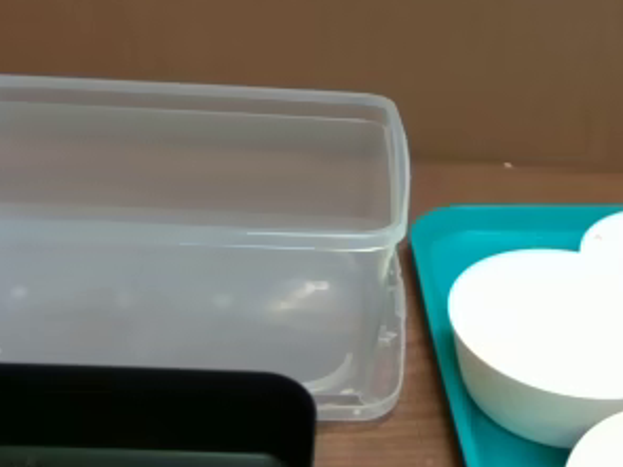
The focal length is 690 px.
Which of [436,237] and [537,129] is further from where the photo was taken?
[537,129]

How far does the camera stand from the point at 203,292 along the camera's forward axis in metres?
0.300

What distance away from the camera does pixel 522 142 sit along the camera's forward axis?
596 mm

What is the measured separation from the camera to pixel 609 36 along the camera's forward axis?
0.540 meters

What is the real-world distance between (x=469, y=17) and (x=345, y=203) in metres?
0.208

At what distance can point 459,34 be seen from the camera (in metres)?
0.555

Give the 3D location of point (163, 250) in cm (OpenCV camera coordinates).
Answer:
(-5.9, 0.7, 28.6)

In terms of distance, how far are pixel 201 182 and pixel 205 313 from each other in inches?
6.54

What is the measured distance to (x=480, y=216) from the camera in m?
0.485

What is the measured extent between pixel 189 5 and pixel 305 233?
359 millimetres

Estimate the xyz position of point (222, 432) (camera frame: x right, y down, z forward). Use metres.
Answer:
(-0.038, 0.087, 0.303)

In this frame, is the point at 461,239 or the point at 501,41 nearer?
the point at 461,239

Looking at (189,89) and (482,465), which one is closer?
(482,465)

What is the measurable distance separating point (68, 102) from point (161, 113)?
5.6cm

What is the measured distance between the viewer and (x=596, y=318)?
0.362 meters

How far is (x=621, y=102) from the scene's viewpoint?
56.6 centimetres

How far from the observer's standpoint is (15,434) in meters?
0.311

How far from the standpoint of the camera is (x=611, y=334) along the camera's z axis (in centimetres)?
36.1

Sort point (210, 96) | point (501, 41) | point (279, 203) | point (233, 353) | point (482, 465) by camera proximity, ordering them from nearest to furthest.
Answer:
point (482, 465)
point (233, 353)
point (210, 96)
point (279, 203)
point (501, 41)

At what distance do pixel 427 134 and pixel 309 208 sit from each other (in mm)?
188

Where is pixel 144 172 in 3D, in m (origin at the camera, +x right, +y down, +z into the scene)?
(-0.106, -0.039, 0.459)

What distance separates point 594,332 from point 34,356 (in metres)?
0.292

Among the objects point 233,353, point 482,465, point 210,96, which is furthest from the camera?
point 210,96
